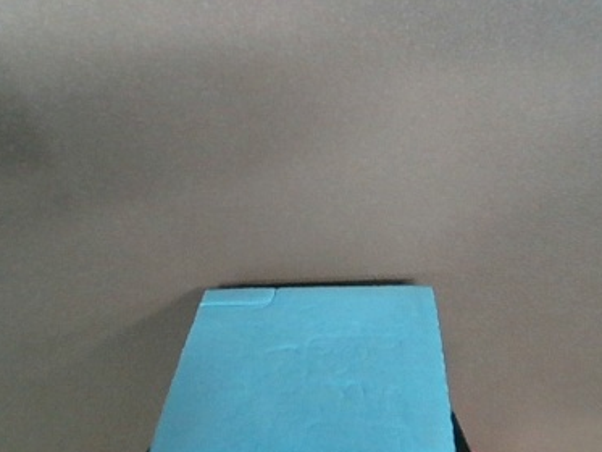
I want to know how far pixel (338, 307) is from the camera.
From the viewpoint of this photo, pixel (338, 307) is 16.4 centimeters away.

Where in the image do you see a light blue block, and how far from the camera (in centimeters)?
(304, 441), 12.7 centimeters

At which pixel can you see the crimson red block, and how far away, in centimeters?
I can't see the crimson red block here.

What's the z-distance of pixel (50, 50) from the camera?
Pixel (50, 50) appears at a camera distance of 15.5 centimeters.

